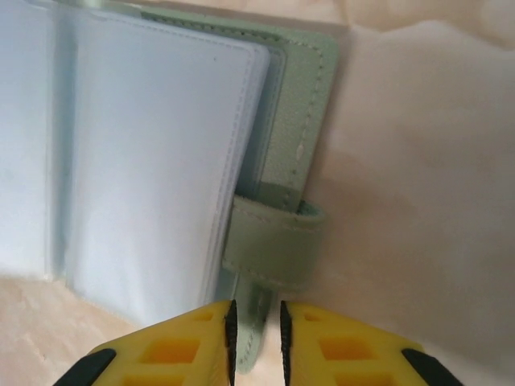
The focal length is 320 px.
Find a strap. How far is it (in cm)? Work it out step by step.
Location: (273, 245)
Edges: (228, 234), (317, 250)
Apparent size = √((317 − 228)² + (250 − 234)²) = 90 px
Actual size ≈ 2.5 cm
Distance from the camera = focal length × actual size / apparent size = 320 × 2.5 / 90 = 8.9 cm
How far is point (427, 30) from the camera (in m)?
0.071
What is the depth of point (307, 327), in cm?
7.2
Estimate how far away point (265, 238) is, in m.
0.085
